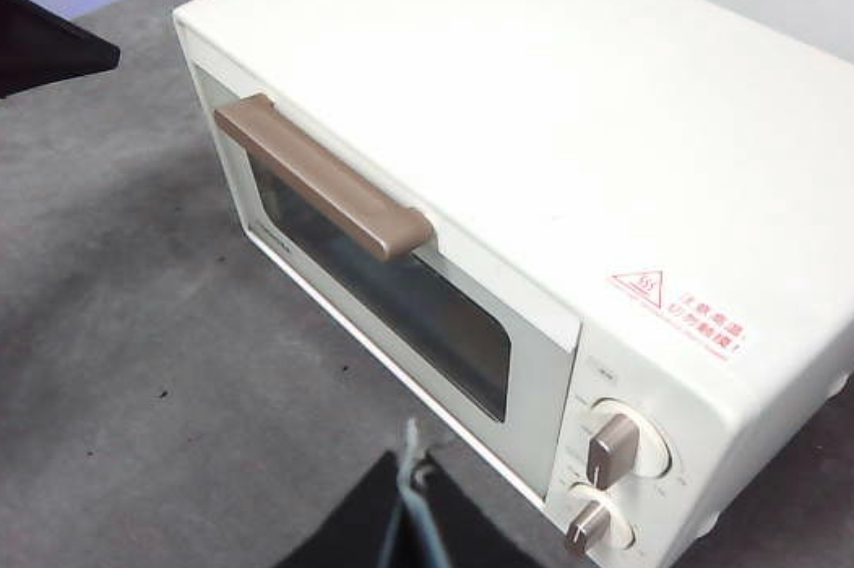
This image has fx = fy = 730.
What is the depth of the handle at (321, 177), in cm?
35.1
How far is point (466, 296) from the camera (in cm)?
33.0
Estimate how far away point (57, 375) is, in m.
0.508
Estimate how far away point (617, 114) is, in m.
0.331
